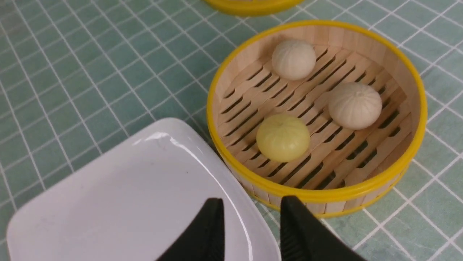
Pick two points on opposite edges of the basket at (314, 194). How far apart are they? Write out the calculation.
Actual size ≈ 21.6 cm
Edge pixels: (208, 97), (423, 137)
Size in the image = sqrt((423 - 208)^2 + (137 - 97)^2) = 219 px
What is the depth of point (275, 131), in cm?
32.9
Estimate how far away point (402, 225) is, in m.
0.33
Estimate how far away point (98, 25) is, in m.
0.56
